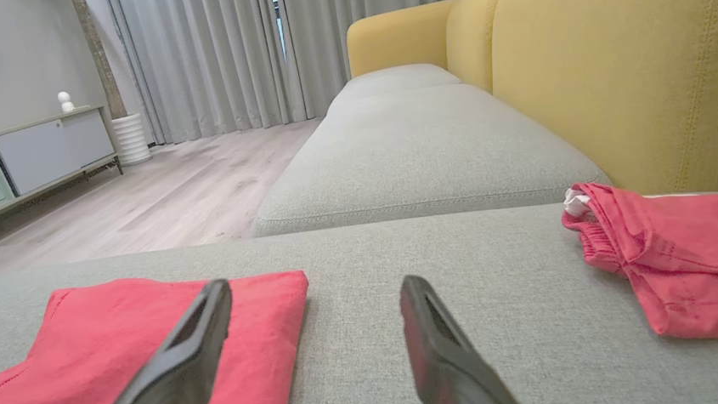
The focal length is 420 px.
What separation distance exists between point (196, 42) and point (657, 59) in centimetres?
371.2

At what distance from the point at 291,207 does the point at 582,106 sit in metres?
0.528

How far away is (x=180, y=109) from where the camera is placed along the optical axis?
381.2 centimetres

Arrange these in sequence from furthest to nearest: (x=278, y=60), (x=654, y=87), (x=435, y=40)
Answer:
(x=278, y=60) → (x=435, y=40) → (x=654, y=87)

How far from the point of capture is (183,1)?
3519mm

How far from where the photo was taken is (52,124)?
231.4 cm

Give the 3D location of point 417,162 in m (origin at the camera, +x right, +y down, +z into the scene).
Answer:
(0.092, -0.062, 0.699)

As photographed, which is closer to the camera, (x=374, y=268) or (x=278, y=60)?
(x=374, y=268)

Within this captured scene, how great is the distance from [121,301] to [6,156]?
2.386 m

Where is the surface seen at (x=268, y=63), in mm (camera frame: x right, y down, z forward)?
(-768, -1163, 3641)

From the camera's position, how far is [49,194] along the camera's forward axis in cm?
263.7

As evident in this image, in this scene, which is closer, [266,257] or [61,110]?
[266,257]

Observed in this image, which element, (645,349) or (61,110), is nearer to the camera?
(645,349)

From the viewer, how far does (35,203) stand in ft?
8.134

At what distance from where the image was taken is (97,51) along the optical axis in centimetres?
299.4

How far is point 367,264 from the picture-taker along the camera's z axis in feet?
1.177

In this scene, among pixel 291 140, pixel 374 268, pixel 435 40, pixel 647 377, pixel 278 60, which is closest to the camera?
pixel 647 377

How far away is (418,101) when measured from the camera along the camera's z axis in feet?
3.997

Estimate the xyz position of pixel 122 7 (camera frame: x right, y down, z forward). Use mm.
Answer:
(-2010, -1663, 3550)

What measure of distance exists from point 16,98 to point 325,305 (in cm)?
312.1

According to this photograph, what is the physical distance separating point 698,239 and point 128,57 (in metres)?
4.289

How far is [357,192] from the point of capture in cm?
65.5

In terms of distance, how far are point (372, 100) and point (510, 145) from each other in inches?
29.42
